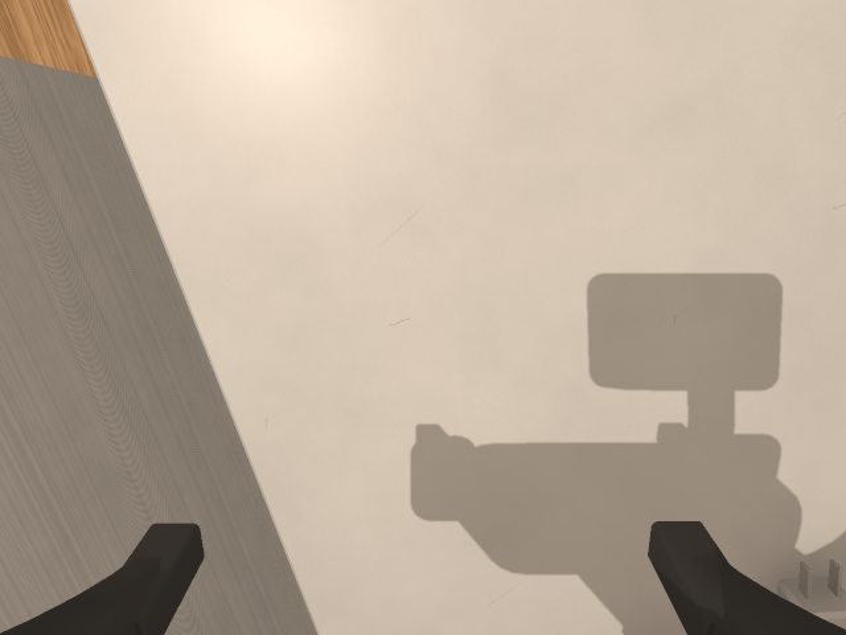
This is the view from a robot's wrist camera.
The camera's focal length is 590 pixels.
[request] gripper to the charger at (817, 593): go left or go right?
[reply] right
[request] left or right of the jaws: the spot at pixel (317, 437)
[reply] left
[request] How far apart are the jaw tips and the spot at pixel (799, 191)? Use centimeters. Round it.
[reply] 21 cm
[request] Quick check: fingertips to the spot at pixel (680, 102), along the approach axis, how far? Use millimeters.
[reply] 145 mm
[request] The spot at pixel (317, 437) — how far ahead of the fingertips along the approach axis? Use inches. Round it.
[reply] 6 in
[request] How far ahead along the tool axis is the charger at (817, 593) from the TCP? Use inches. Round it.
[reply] 5 in
